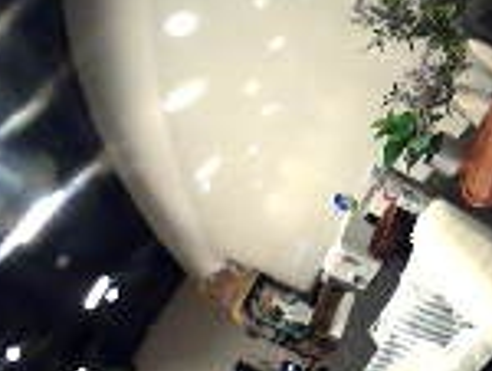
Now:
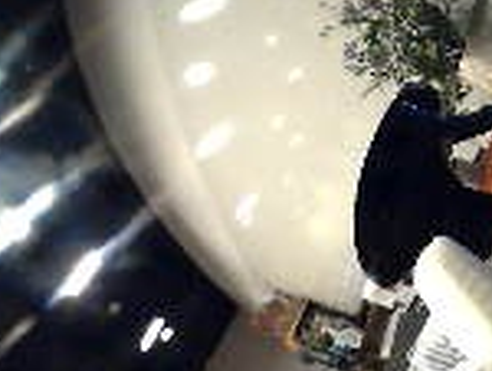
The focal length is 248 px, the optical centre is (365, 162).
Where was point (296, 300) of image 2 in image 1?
[247, 271]
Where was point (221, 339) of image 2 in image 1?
[166, 305]
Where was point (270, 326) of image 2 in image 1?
[218, 296]
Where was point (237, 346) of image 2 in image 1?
[182, 314]
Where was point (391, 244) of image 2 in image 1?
moved
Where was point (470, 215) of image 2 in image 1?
moved
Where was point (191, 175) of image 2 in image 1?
[157, 126]
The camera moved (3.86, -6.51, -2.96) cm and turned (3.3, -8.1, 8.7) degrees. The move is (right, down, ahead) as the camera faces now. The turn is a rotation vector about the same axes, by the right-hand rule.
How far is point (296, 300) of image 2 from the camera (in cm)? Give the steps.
Same point in image 1: (247, 271)
Lens distortion: too large to triangulate
Depth by eye ~ 243.4 cm
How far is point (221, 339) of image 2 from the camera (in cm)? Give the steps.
Same point in image 1: (166, 305)
Lens distortion: too large to triangulate
Depth by eye ~ 464.2 cm
